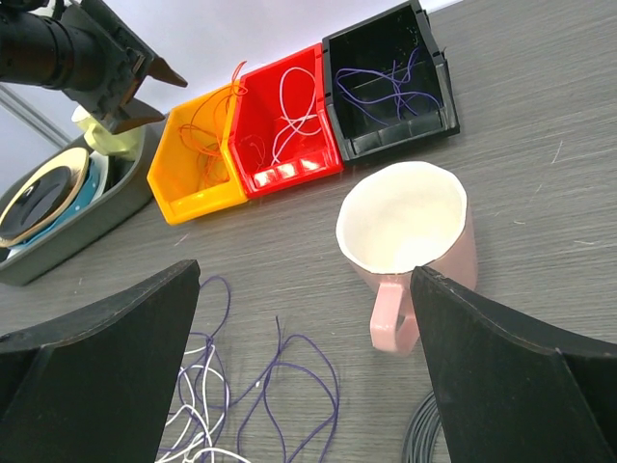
**Question:** With respect to the gripper, is the black bin seen at column 380, row 43 located on the left or on the right?
**Answer:** right

**Question:** With respect to the gripper, is the pink-handled mug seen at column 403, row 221 located on the left or on the right?
**Answer:** right

**Question:** With respect to the gripper, is the red bin seen at column 283, row 147 located on the left or on the right?
**Answer:** left

**Question:** With respect to the gripper, is the yellow bin seen at column 194, row 183 located on the left or on the right?
**Answer:** left

**Question:** The yellow bin seen at column 194, row 183: how far in front of the fingers, along the direction the hand points in centimetres? Write numbers in words.
**Answer:** thirty centimetres

